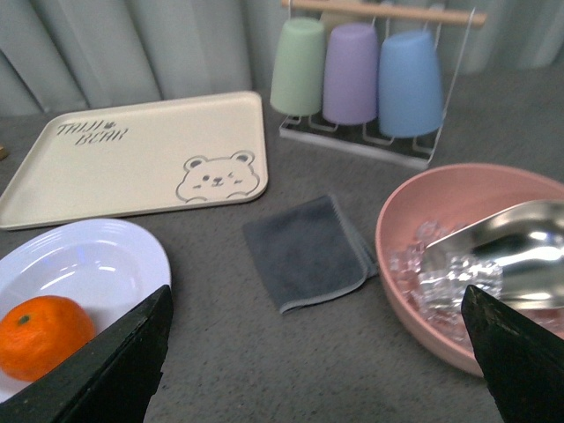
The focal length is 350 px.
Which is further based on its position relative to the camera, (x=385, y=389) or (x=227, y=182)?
(x=227, y=182)

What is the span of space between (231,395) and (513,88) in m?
0.67

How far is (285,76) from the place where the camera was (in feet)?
1.55

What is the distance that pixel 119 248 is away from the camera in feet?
1.33

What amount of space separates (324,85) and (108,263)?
0.35 meters

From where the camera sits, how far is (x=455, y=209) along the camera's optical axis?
14.46 inches

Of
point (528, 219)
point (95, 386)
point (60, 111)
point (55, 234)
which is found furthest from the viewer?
point (60, 111)

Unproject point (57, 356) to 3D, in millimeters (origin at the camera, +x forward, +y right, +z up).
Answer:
(300, -194, -121)

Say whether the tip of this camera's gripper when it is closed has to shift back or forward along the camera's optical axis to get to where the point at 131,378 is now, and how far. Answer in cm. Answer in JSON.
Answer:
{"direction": "back", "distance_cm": 2.3}

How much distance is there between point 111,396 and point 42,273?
41.3 cm

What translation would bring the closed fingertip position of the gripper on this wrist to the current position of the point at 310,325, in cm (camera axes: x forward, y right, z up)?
(24.8, 2.0, -8.7)

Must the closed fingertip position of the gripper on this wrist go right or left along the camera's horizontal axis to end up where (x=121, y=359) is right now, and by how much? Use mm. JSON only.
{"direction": "left", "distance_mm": 42}

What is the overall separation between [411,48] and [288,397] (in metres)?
0.38

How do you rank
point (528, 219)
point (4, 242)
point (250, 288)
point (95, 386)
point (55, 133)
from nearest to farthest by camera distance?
point (95, 386) → point (528, 219) → point (250, 288) → point (4, 242) → point (55, 133)

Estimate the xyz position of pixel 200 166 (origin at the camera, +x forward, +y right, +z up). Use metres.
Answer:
(0.528, -0.123, 0.073)

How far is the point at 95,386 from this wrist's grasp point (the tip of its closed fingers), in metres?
0.06

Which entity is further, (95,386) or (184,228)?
(184,228)

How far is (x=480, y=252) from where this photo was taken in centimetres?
31.9

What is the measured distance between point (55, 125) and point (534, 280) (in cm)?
74.9

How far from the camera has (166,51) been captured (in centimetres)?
60.7

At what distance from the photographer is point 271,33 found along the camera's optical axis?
612 millimetres

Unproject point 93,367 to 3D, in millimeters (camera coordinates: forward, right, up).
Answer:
(68, -37, -30)

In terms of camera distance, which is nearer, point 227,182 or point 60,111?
point 227,182

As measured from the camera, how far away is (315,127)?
55.9 cm

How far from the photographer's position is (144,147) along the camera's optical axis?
1.892 ft

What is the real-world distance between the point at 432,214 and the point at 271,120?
340mm

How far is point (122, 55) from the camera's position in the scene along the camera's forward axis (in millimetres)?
596
